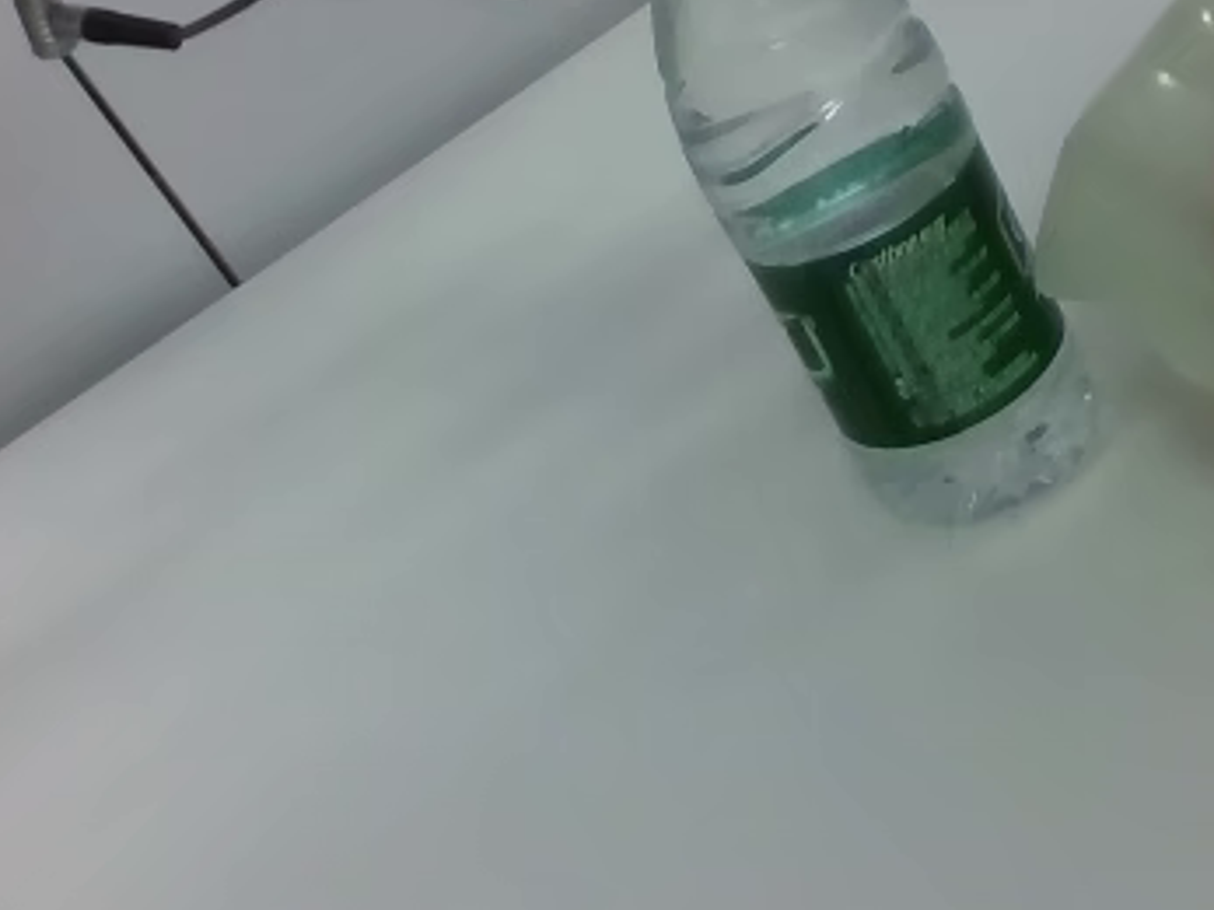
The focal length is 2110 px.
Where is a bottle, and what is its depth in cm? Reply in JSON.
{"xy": [876, 183], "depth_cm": 44.3}
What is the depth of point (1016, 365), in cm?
47.3
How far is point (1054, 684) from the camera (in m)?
0.443
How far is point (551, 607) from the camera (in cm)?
55.8
